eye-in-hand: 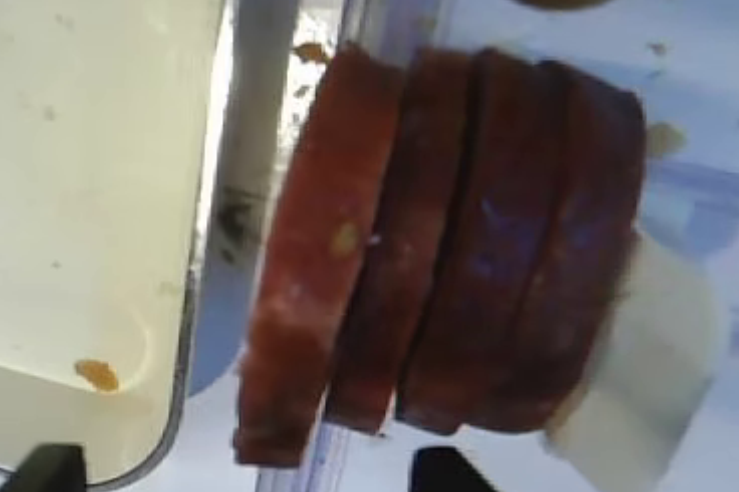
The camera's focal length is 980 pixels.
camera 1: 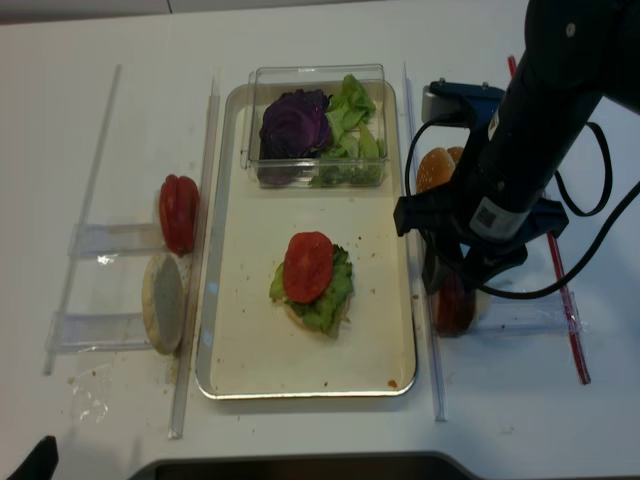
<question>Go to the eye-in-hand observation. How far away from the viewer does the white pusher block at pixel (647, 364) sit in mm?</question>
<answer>138 mm.</answer>
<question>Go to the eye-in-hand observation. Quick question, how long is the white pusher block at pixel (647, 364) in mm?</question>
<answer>37 mm.</answer>
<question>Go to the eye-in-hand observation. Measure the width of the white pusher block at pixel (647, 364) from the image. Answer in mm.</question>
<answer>16 mm.</answer>
